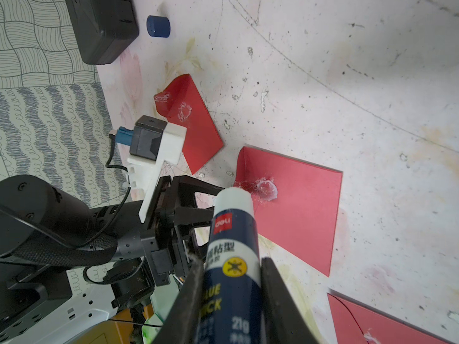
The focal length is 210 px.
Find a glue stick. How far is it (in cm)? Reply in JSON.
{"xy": [232, 226], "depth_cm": 9.7}
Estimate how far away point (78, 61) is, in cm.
62.9
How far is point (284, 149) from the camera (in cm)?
21.8
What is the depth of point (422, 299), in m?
0.161
